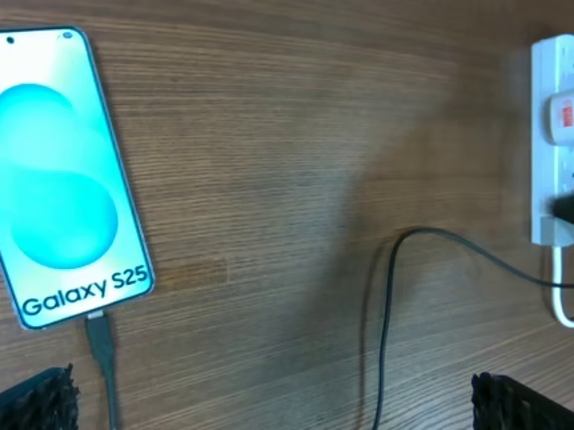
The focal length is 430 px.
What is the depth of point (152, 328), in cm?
25.7
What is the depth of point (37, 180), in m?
0.22
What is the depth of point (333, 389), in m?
0.33
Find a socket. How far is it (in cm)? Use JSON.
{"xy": [557, 52], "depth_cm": 40.3}
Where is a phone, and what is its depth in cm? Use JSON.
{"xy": [15, 80], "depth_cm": 20.8}
